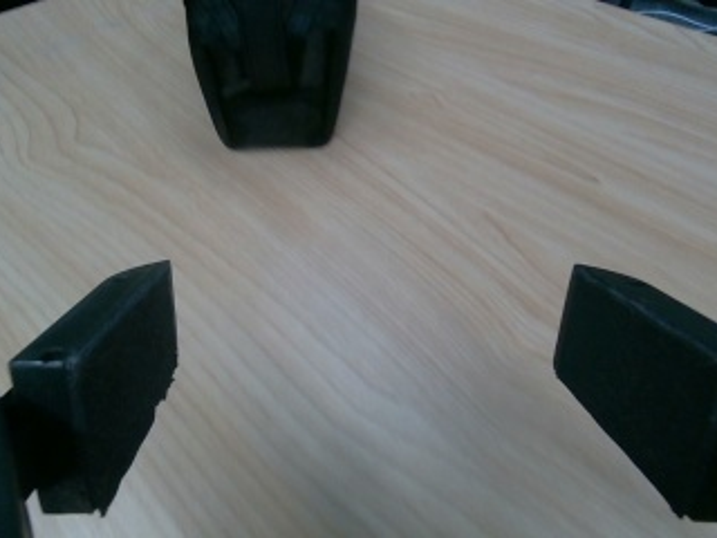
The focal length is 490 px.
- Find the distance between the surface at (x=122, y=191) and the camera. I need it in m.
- It's roughly 0.229 metres from the lens.
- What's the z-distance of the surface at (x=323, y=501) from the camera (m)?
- Estimated at 0.145 metres.
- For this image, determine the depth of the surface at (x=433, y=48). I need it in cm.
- Close to 32.6 centimetres.
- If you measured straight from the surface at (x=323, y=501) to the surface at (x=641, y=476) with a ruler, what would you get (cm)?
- 9.7 centimetres or so.
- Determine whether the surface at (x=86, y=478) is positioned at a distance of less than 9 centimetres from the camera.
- yes
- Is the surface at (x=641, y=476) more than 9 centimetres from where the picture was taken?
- yes
